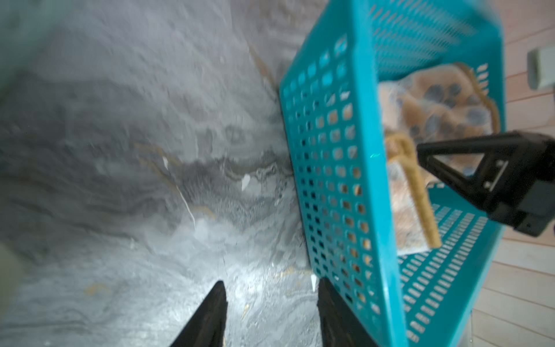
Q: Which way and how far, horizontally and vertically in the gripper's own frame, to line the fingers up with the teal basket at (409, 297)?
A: right 13.8 cm, down 9.6 cm
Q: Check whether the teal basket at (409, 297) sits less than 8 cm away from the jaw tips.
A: no
